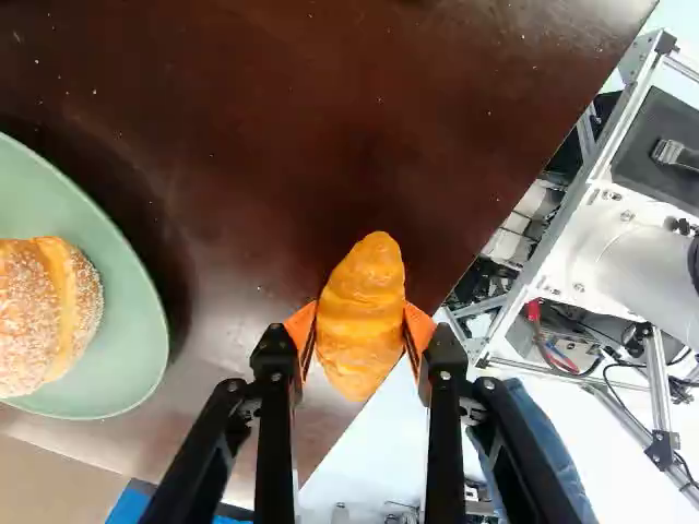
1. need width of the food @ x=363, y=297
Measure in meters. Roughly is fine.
0.06
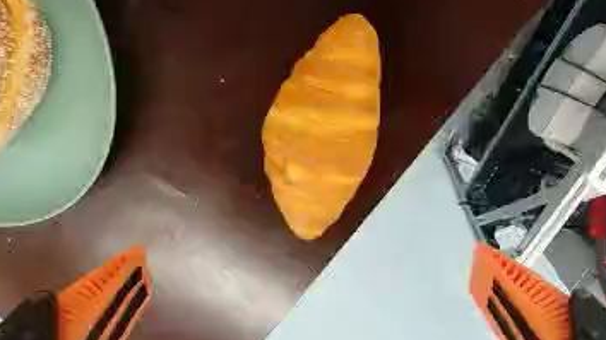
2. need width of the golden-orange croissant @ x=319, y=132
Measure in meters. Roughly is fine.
0.06
